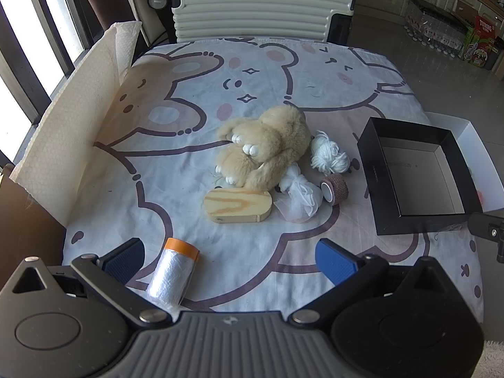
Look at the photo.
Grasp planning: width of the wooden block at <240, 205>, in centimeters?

4.7

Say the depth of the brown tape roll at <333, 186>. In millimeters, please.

336

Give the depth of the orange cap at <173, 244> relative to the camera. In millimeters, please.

309

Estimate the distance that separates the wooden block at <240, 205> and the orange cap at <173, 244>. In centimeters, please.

10.4

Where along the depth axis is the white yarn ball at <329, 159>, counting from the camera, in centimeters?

36.3

